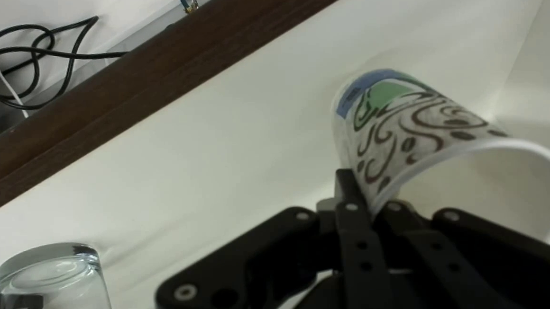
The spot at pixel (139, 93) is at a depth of 21 cm.
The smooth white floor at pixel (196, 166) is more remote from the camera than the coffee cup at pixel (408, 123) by 12 cm.
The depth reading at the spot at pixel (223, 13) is 21 cm.
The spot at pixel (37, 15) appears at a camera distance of 78 cm.
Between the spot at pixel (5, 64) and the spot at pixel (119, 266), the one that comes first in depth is the spot at pixel (119, 266).
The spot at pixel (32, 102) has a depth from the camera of 74 cm.
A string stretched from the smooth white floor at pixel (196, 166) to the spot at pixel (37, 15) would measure 75 cm.
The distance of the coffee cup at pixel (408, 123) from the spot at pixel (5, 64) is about 91 cm.
